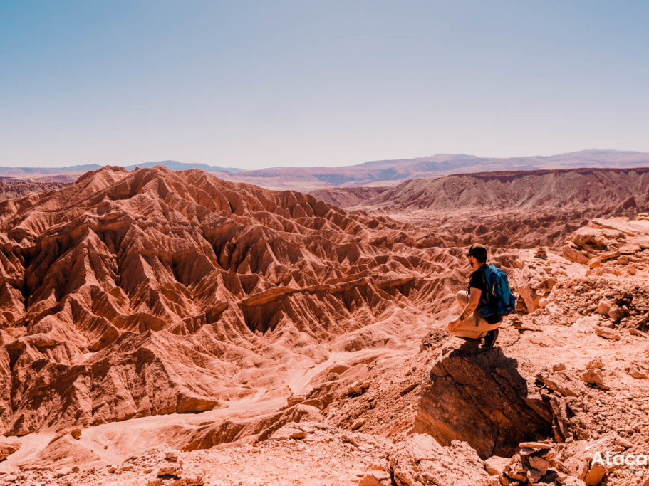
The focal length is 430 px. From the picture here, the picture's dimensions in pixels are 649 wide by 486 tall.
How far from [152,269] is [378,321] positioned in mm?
32470

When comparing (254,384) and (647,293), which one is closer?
(647,293)

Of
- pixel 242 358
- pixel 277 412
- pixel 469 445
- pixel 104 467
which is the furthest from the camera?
pixel 242 358

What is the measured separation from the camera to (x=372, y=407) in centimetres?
1355

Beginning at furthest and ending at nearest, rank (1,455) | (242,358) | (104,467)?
(242,358)
(1,455)
(104,467)

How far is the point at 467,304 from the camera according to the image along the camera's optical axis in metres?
7.62

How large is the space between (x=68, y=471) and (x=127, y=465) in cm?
289

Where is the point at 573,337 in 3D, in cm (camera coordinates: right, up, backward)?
(621, -237, -1077)

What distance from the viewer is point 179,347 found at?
4357 centimetres

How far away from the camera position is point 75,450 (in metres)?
27.4

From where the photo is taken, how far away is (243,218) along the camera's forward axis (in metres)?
77.8

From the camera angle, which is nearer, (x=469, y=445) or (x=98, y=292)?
(x=469, y=445)

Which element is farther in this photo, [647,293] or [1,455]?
[1,455]

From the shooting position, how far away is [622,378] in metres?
8.06

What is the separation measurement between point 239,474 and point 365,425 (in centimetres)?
472

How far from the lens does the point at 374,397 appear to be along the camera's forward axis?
14047 millimetres

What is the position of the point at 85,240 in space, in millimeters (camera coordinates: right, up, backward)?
(-33371, 277, -60710)

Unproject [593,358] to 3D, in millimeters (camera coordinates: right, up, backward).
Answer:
(5627, -2430, -9003)

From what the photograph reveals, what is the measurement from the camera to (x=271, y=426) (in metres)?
21.7

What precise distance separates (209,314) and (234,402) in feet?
60.1

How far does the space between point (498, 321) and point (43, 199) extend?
87917 millimetres

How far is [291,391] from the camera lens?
37.1 m

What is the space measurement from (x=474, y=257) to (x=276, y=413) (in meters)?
20.0
